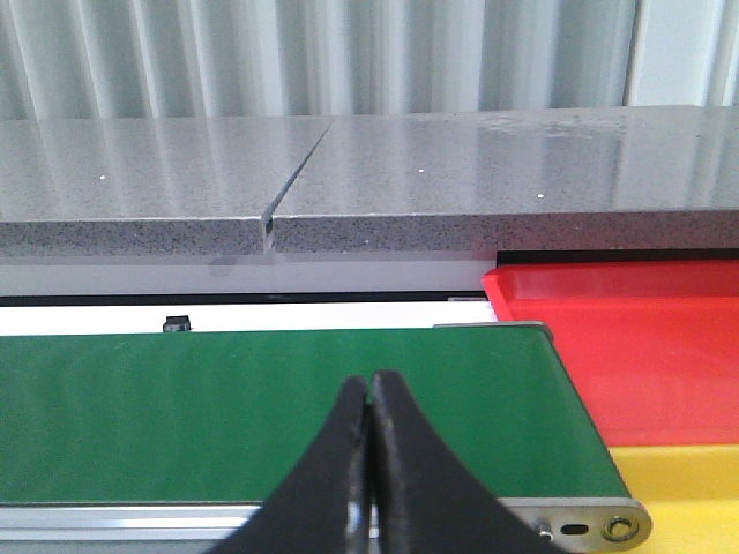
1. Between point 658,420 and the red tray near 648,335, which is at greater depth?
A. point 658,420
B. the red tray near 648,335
B.
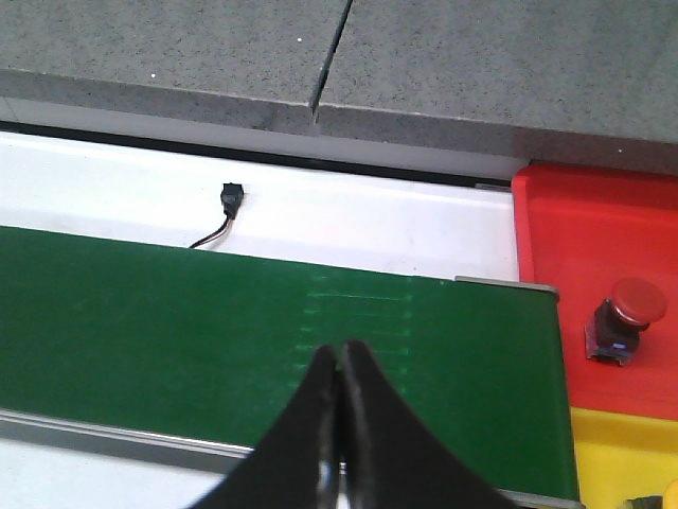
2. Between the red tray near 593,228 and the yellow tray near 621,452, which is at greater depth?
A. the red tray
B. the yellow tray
A.
